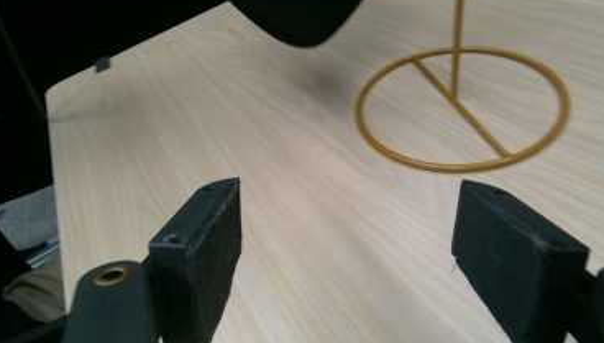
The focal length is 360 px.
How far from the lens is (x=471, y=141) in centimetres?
25.6

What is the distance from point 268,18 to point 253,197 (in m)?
0.13

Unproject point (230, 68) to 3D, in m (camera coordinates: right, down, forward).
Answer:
(-0.084, -0.122, 0.425)

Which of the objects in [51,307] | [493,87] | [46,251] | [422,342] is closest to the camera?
[422,342]

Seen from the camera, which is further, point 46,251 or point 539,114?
point 46,251

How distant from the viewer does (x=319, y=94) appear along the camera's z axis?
34.3 cm

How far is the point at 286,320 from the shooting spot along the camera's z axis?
7.91 inches

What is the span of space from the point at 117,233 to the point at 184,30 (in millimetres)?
376

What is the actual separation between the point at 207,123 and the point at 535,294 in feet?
1.08

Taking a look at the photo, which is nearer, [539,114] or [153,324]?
[153,324]

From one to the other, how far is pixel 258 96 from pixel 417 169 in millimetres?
189

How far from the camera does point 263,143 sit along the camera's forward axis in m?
0.32

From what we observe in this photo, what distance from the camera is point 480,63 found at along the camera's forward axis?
31.5 centimetres

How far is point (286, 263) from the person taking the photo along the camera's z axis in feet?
0.74

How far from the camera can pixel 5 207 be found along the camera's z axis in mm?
1509

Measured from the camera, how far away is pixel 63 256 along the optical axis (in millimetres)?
278

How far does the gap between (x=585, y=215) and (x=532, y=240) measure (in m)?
0.18

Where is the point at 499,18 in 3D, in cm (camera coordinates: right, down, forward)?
(20.1, -15.5, 35.5)

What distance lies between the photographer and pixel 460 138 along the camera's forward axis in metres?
0.26

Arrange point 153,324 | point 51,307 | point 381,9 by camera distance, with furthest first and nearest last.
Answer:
point 381,9
point 51,307
point 153,324

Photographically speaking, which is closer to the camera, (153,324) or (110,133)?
(153,324)

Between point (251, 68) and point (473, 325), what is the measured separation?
0.34 meters

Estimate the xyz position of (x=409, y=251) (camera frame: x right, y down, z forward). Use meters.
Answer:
(0.064, 0.048, 0.210)
